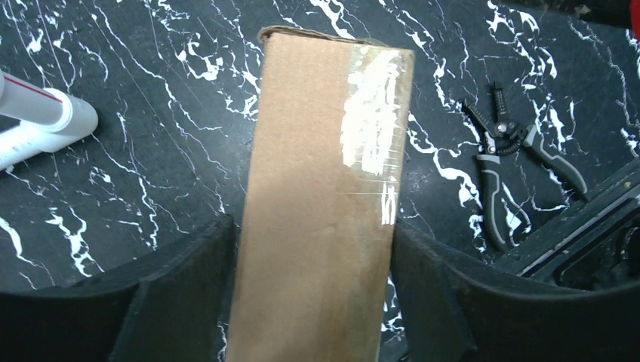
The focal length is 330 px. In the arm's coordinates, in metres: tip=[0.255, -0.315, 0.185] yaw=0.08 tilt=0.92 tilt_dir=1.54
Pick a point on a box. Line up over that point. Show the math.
Box: at (325, 171)
Going straight down, the gripper lands at: (308, 222)
Error right in the image ~ 0.004 m
Error up in the image ~ 0.022 m
Image right, in the arm's axes = (cos(yaw), sin(yaw)) = (cos(0.08), sin(0.08)) = (0.997, 0.080)
Image up, in the arm's axes = (-sin(yaw), cos(yaw)) = (-0.080, 0.997)
Move = error right * image right + error up * image up = 0.004 * (0.997, 0.080) + 0.022 * (-0.080, 0.997) = (0.002, 0.022) m
New position = tip + move = (0.255, -0.315) + (0.002, 0.022) = (0.257, -0.293) m
Distance to move = sqrt(0.002**2 + 0.022**2) = 0.022 m
Lined up already (within 0.02 m)? 0.022 >= 0.02, so no
